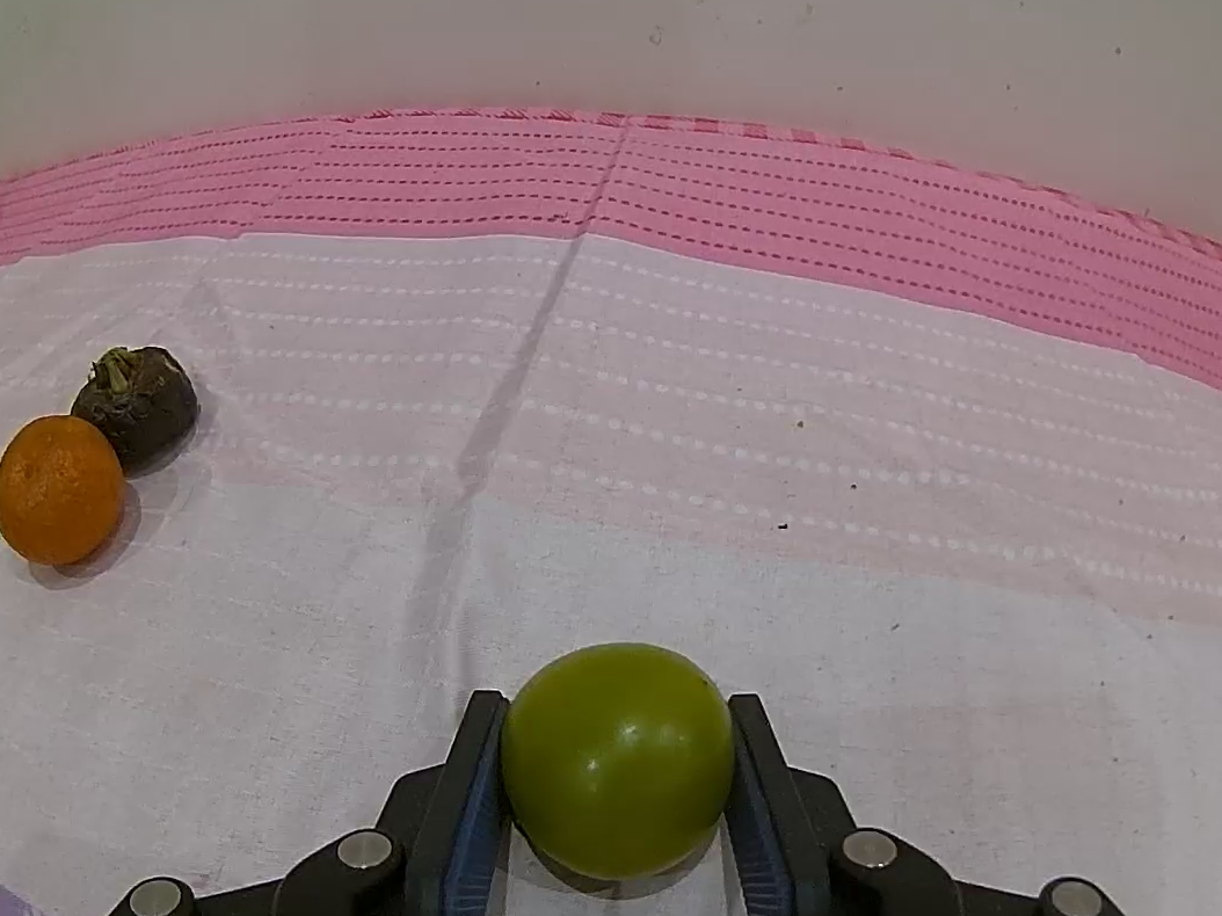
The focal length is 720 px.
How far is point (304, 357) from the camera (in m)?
0.196
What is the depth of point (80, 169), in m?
0.330
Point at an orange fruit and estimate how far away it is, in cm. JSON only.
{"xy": [58, 489], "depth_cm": 12.9}
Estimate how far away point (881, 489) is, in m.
0.169
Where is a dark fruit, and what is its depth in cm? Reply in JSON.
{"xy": [137, 408], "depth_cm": 15.5}
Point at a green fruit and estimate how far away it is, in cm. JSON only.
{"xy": [615, 760], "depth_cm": 9.6}
